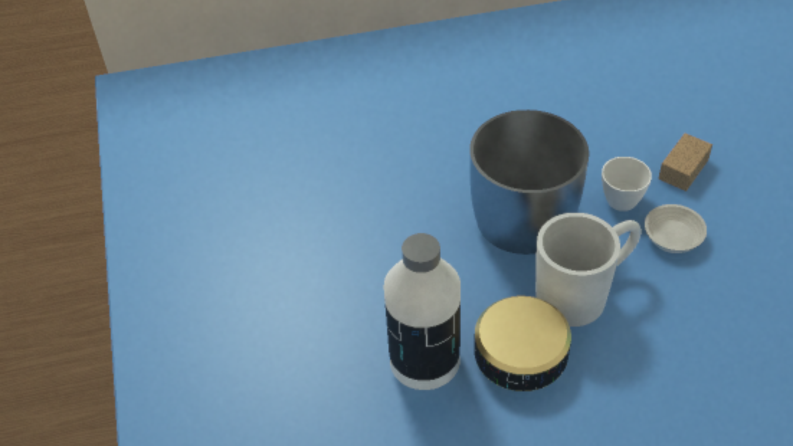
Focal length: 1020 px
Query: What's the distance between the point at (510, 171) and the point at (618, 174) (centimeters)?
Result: 11.1 cm
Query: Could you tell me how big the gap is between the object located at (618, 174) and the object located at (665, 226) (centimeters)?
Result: 1.6 cm
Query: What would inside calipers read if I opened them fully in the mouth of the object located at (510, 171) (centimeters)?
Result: 10.5 cm
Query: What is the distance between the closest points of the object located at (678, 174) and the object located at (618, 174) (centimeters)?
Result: 2.7 cm
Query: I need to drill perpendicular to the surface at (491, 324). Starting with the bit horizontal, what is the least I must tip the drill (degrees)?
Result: 90°
